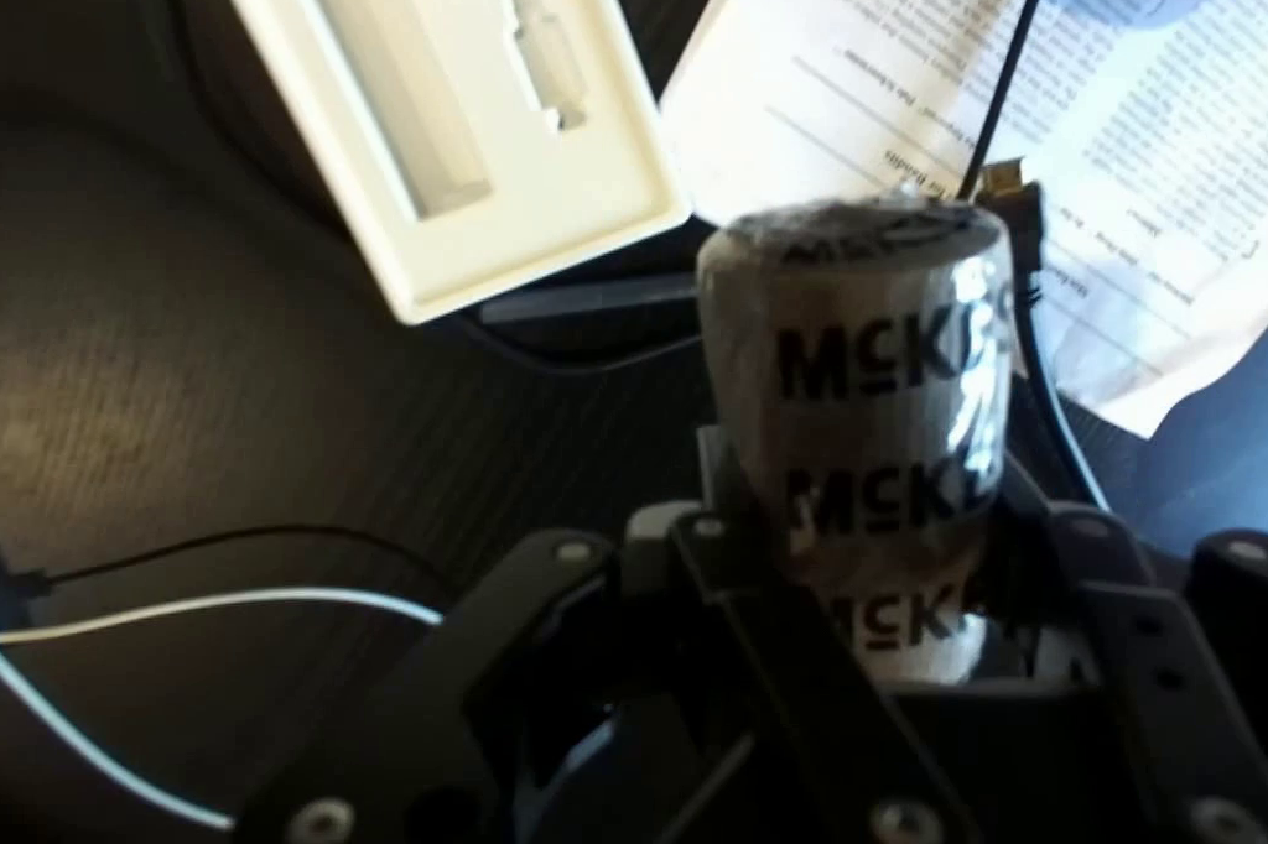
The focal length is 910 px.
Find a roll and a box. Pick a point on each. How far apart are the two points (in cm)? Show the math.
Roll: at (867, 431), depth ≈ 12.5 cm
Box: at (576, 196), depth ≈ 25.6 cm
Difference across the image ≈ 8.3 cm
Depth difference = 25.6 − 12.5 = 13.1 cm
Straight-line distance = √(difference across the image² + depth difference²) = √(8.3² + 13.1²) = 15.5 cm
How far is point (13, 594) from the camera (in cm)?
30.5
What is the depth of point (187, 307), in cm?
27.7
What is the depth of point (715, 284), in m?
0.129
